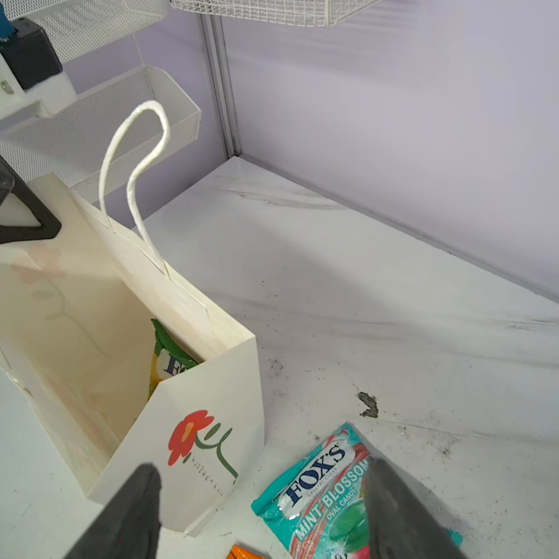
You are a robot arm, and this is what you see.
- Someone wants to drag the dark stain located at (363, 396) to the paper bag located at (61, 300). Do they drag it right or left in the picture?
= left
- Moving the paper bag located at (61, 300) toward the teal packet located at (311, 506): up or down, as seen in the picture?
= down
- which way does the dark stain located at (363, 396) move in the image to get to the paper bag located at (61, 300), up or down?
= up
